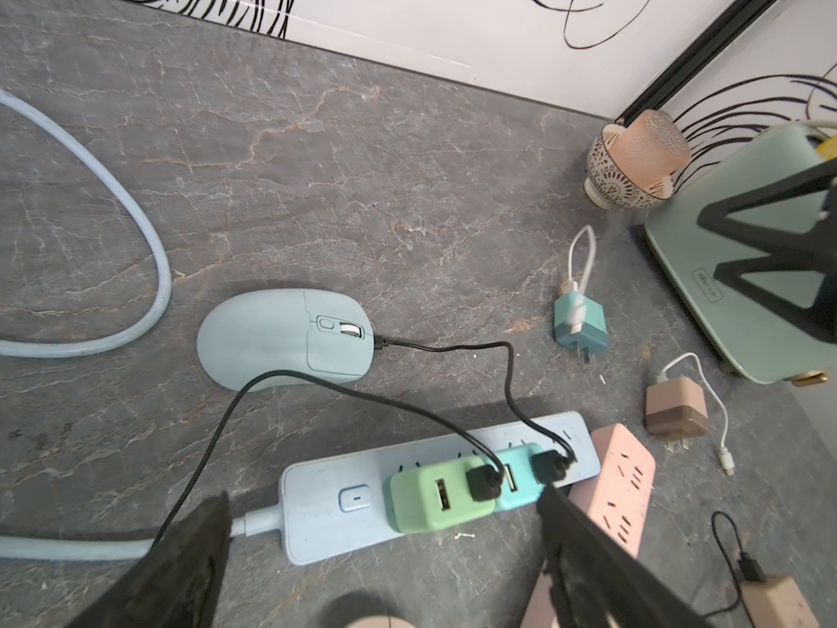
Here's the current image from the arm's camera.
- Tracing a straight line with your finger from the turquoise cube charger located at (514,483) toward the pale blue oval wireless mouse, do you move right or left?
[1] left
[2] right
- [1]
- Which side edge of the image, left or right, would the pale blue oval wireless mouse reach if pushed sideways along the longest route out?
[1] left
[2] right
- [2]
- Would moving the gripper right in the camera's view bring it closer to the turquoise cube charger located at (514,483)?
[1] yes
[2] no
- [1]
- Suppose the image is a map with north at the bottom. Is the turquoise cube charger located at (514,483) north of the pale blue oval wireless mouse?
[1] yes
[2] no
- [1]
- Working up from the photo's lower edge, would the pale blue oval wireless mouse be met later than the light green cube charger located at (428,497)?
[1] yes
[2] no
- [1]
